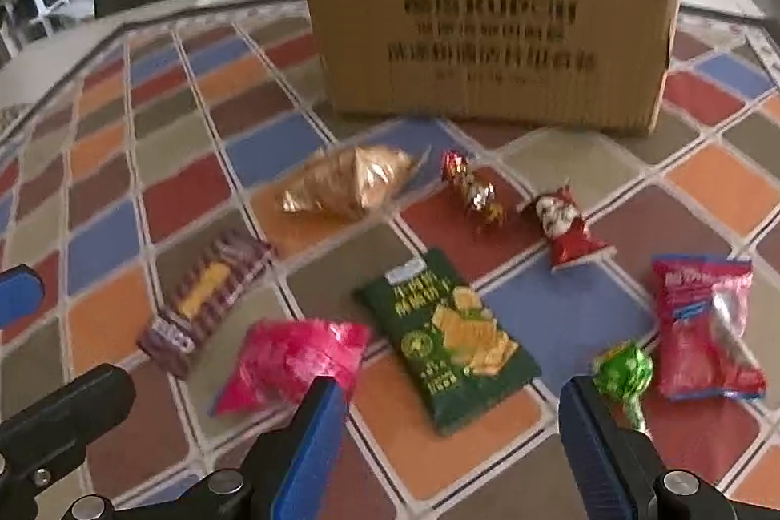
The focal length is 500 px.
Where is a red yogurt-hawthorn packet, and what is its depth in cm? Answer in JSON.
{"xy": [705, 358], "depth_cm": 19.7}
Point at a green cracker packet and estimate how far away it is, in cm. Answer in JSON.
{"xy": [452, 344], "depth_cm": 21.7}
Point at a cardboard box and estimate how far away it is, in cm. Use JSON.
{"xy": [456, 0], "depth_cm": 26.4}
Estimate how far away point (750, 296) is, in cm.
23.0
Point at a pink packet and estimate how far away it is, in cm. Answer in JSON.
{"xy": [283, 354], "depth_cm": 19.4}
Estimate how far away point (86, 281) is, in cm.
27.0
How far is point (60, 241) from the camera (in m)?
0.298
